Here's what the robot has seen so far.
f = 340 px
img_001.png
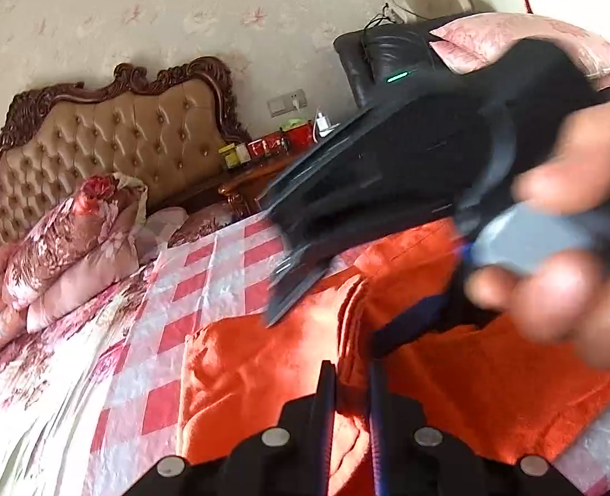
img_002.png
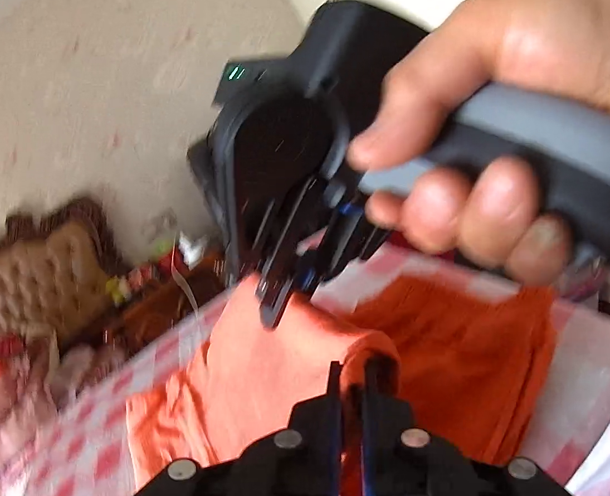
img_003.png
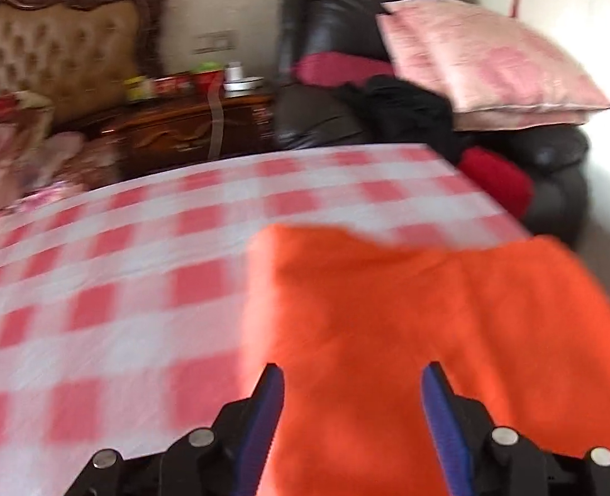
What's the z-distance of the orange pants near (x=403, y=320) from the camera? 22 centimeters.
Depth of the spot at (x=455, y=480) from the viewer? 6 centimeters.
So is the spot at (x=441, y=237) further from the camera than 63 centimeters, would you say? No.
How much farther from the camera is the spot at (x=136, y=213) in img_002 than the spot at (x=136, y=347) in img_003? 128 centimeters.
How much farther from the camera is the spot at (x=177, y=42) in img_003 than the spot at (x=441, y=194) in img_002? 114 centimeters.
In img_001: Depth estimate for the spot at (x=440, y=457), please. 7 centimeters.
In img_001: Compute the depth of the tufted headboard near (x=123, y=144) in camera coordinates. 149 centimeters.
